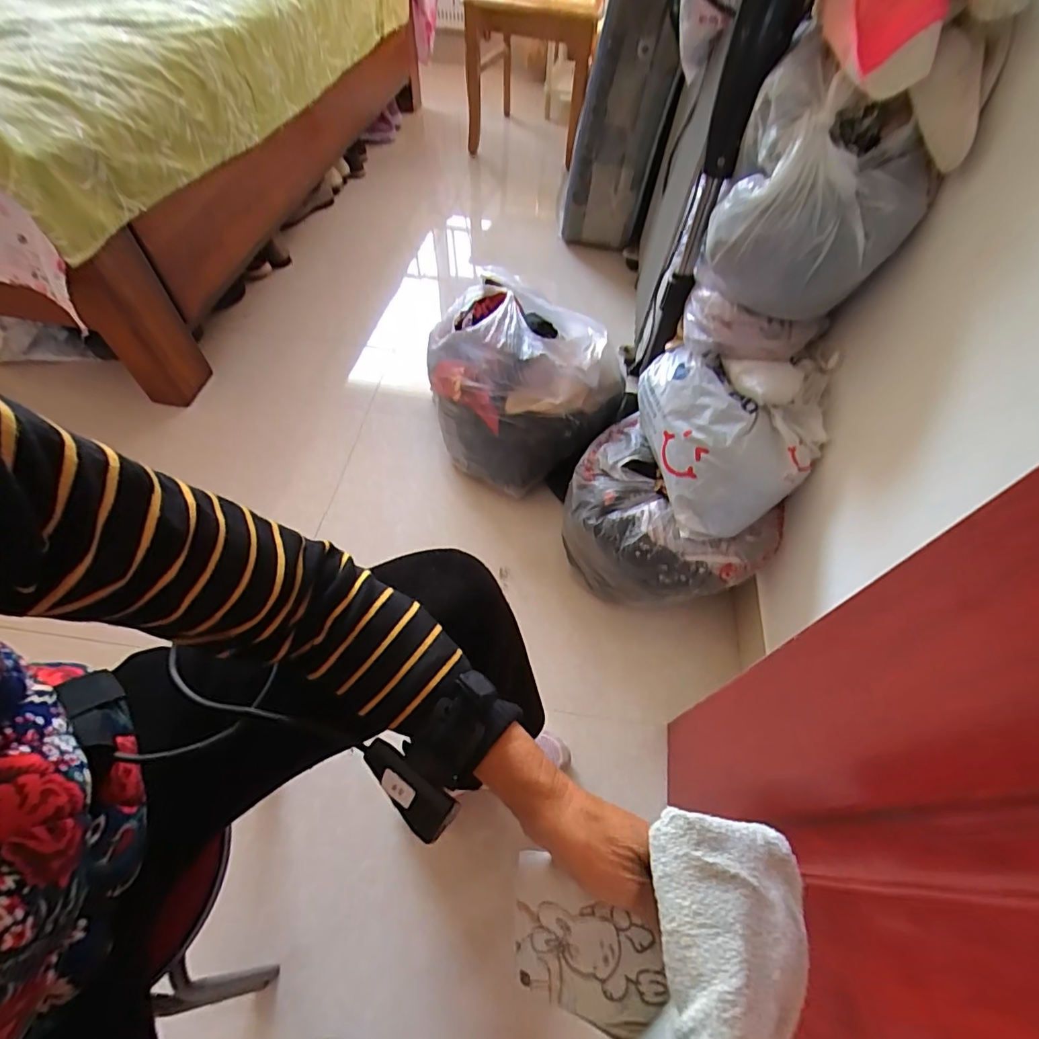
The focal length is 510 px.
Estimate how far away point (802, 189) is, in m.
0.554
